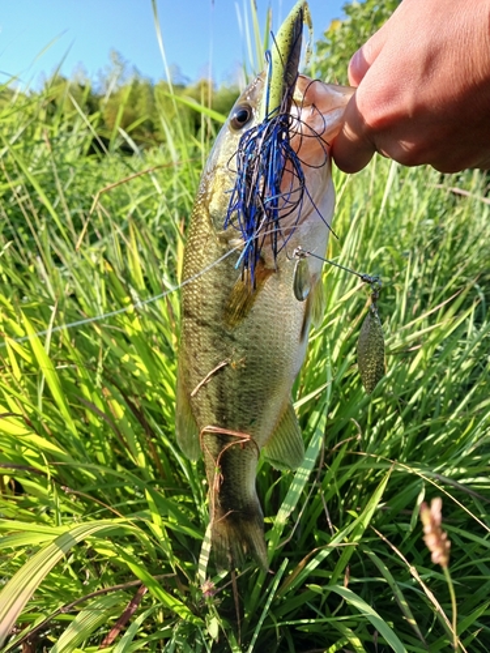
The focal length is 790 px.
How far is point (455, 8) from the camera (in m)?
0.786
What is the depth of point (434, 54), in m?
0.793
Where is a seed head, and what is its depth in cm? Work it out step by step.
Location: (435, 532)
Opposite edges: (433, 499), (443, 567)
Apparent span = √((443 - 433)² + (567 - 499)²) = 69 px
True span ≈ 5.0 cm
Distance from the camera = focal length × true span / apparent span = 790 × 5.0 / 69 = 57.2 cm
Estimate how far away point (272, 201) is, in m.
0.851
